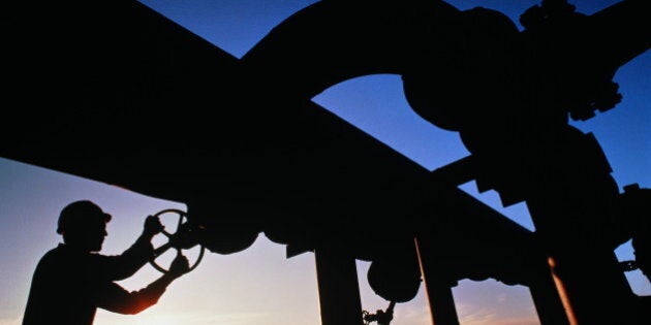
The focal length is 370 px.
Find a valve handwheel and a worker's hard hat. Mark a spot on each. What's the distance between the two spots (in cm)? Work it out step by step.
Valve handwheel: pixel (177, 240), depth ≈ 202.6 cm
Worker's hard hat: pixel (80, 215), depth ≈ 211.5 cm
Difference across the image ≈ 60.0 cm
Depth difference = 211.5 − 202.6 = 8.9 cm
Distance = √(difference across the image² + depth difference²) = √(60.0² + 8.9²) = 60.7 cm
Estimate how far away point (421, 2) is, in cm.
162.7
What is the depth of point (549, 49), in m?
1.415
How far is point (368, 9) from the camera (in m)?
1.647
